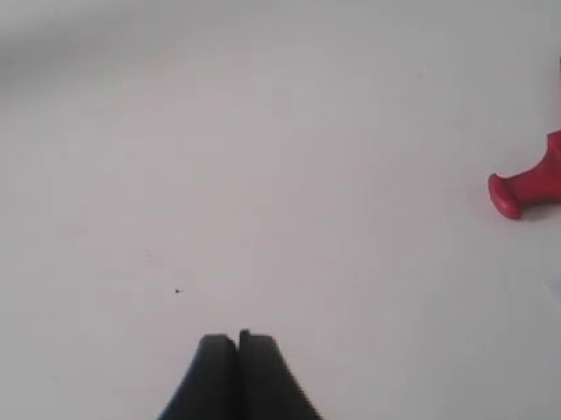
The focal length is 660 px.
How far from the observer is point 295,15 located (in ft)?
1.662

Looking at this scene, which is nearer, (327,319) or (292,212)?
(327,319)

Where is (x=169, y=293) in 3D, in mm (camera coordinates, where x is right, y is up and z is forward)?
(-57, -43, 332)

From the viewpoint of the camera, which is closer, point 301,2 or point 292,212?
point 292,212

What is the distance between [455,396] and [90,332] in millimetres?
172

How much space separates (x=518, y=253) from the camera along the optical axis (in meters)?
0.319

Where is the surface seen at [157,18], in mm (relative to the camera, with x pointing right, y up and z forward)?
(-103, 160, 544)

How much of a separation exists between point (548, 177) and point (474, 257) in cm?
5.6

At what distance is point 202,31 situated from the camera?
0.514m

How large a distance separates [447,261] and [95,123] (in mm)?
256

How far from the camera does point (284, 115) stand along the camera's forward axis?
0.421 meters

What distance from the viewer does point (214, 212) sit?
1.211ft

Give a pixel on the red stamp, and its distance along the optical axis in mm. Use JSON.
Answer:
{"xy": [560, 177], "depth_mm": 331}

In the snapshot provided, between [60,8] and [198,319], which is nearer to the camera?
[198,319]

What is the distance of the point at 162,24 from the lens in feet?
1.749

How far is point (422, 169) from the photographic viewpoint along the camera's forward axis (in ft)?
1.206

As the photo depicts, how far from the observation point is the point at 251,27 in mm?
506

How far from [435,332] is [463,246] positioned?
2.02 inches
